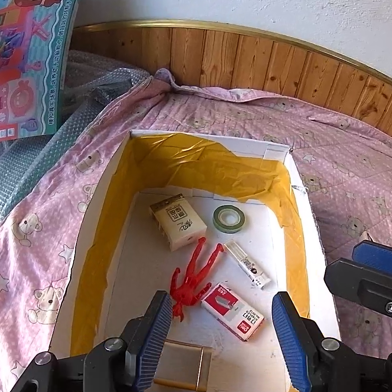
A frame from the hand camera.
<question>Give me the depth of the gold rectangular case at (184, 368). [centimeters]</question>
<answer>about 20.9 centimeters</answer>
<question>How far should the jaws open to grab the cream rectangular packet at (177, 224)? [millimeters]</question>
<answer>about 56 millimeters</answer>
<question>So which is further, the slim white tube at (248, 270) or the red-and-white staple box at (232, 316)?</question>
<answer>the slim white tube</answer>
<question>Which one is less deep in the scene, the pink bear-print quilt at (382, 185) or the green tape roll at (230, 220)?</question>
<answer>the green tape roll</answer>
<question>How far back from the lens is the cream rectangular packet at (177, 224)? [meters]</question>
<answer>about 0.336 meters</answer>
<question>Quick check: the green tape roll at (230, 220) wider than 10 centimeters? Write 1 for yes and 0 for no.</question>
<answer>0</answer>
